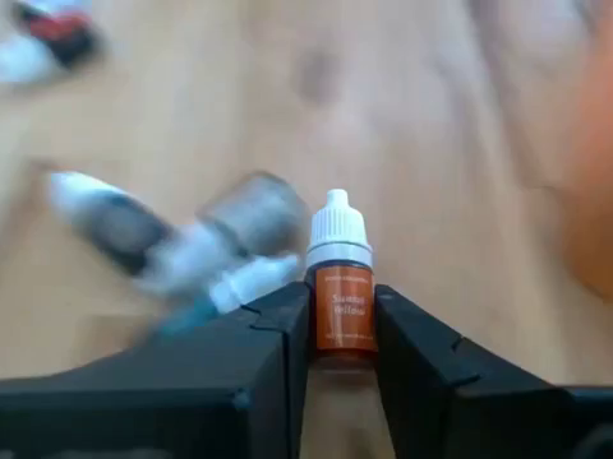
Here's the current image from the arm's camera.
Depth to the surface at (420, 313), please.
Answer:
8.6 centimetres
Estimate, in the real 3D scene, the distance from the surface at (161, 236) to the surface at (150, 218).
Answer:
0.8 centimetres
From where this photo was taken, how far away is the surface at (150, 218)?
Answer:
12.7 centimetres
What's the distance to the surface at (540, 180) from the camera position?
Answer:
13.7 centimetres
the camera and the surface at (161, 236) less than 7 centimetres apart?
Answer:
nope
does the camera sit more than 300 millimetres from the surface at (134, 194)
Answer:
nope
